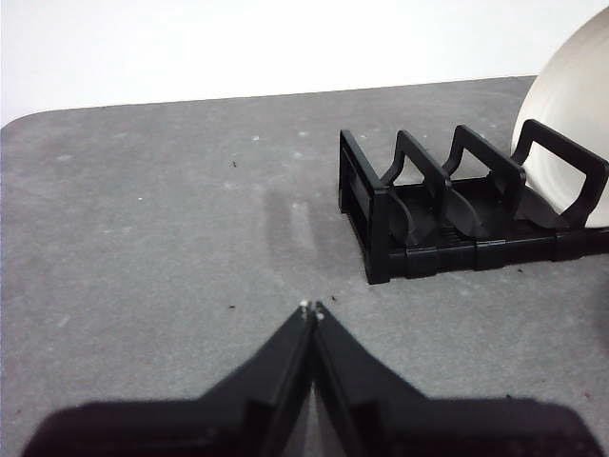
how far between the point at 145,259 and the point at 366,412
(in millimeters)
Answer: Straight line: 323 mm.
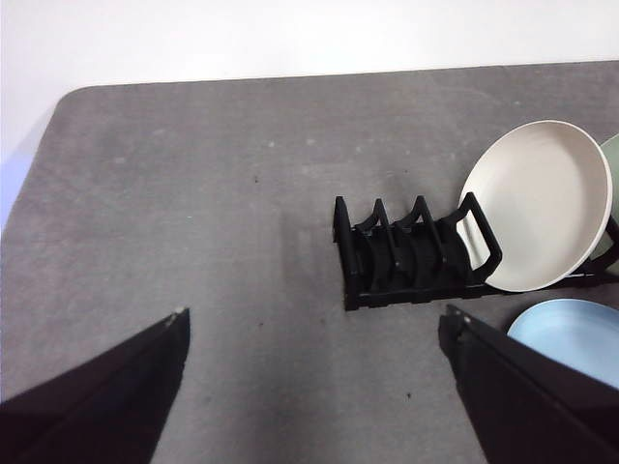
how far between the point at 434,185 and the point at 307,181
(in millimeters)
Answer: Straight line: 195 mm.
